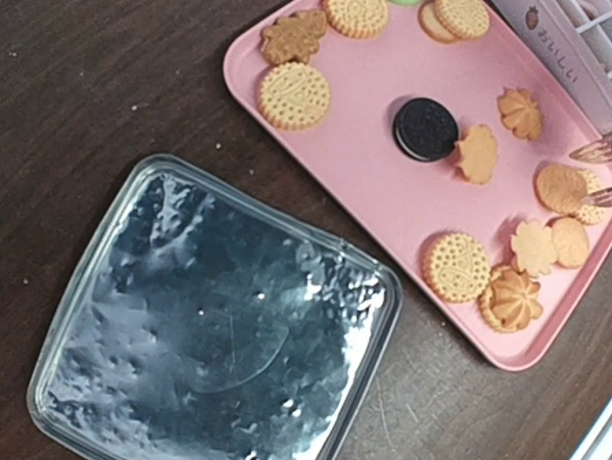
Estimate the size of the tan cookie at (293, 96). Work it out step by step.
True size ≈ 4.6 cm
Opposite edges: (258, 96), (330, 96)
Apparent size = 330 - 258 = 72 px
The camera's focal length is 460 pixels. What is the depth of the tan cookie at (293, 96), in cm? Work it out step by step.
Distance = focal length · true size / apparent size = 460 · 4.6 / 72 = 29.4 cm
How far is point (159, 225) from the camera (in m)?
0.261
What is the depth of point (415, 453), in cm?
29.2
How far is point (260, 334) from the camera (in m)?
0.272
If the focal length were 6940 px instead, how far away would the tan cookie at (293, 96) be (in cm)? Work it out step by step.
Distance = focal length · true size / apparent size = 6940 · 4.6 / 72 = 443.4 cm
